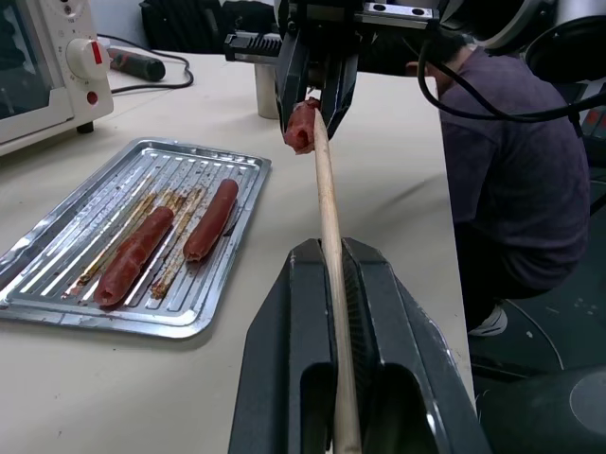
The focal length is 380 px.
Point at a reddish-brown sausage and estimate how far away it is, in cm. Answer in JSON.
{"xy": [299, 131], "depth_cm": 15.5}
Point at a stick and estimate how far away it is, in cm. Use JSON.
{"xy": [346, 439], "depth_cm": 6.2}
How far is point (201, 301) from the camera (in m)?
0.212
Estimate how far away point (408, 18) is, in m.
0.188
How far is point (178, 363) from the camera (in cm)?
18.2
